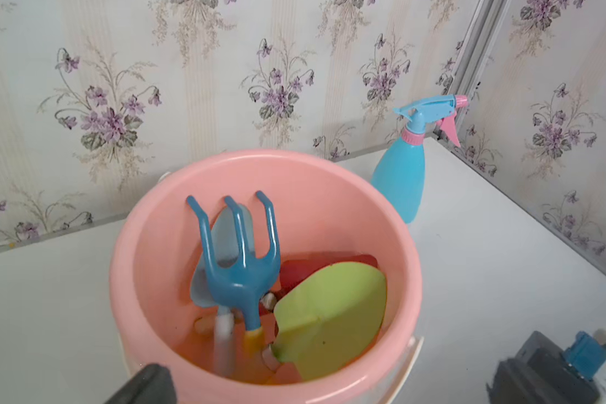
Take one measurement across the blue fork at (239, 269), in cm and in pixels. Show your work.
True span ≈ 6.4 cm
Edges: (207, 277), (280, 259)
Span in the image = √((280 - 207)² + (277 - 259)²) = 75 px
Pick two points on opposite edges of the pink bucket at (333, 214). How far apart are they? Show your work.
True span ≈ 20.5 cm
Edges: (160, 182), (365, 394)
Span in the image = √((365 - 160)² + (394 - 182)²) = 295 px
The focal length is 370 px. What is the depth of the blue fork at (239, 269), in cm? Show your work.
Depth = focal length · true span / span in the image = 370 · 6.4 / 75 = 31.6 cm
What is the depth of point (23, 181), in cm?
42.9
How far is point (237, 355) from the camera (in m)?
0.320
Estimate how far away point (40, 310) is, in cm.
38.1
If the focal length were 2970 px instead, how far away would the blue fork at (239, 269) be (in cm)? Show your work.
Depth = focal length · true span / span in the image = 2970 · 6.4 / 75 = 253.4 cm
